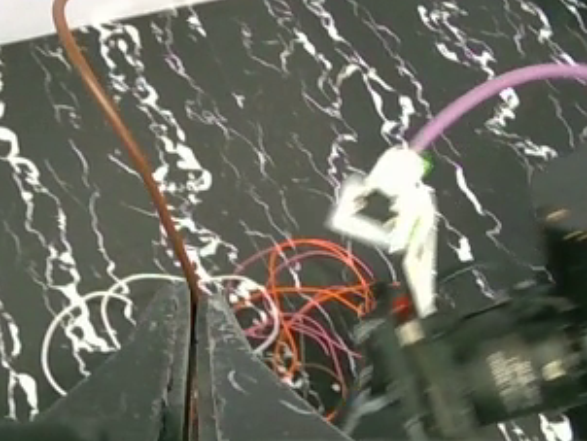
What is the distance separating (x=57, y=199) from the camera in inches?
24.34

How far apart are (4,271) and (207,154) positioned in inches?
7.93

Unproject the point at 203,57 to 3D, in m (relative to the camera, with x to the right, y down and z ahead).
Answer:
(-0.088, -0.158, 0.727)

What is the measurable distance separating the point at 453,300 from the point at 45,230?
337 millimetres

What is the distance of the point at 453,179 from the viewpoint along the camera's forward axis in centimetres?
69.8

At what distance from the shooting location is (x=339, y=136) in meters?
0.70

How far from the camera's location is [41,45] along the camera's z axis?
0.70 m

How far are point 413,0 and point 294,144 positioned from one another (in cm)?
24.1

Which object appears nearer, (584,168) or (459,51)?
(584,168)

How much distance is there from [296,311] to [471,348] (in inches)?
9.96

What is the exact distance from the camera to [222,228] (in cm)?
63.1

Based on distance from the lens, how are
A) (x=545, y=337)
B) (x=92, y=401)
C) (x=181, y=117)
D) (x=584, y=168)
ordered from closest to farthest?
1. (x=92, y=401)
2. (x=584, y=168)
3. (x=545, y=337)
4. (x=181, y=117)

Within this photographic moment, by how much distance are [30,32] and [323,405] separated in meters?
0.44

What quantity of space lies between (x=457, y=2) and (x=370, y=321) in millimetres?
562

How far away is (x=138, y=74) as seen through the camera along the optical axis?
0.70 metres

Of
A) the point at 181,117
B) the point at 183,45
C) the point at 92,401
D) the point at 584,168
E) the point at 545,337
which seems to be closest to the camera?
the point at 92,401

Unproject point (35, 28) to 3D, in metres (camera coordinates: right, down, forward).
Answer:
(-0.246, -0.184, 0.700)

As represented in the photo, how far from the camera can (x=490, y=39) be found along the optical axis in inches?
31.59

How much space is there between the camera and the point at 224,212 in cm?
63.9

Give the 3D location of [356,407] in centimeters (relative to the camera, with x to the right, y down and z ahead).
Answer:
(2.8, 8.7, 35.8)

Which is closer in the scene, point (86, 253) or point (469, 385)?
point (469, 385)

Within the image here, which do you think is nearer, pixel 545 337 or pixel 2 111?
pixel 545 337

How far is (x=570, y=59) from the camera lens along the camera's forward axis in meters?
0.81
